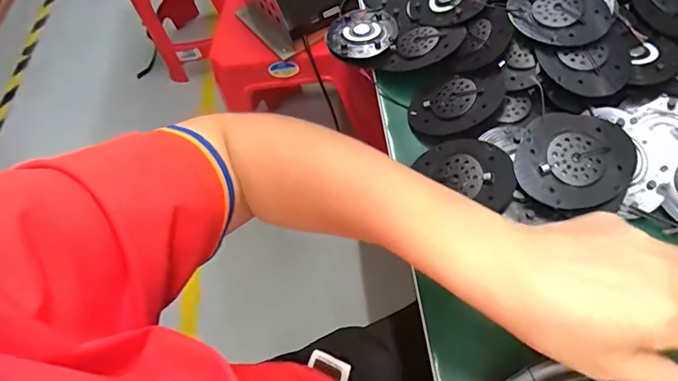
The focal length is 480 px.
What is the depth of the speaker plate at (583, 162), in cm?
34.7
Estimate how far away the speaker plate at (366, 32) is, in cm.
47.5
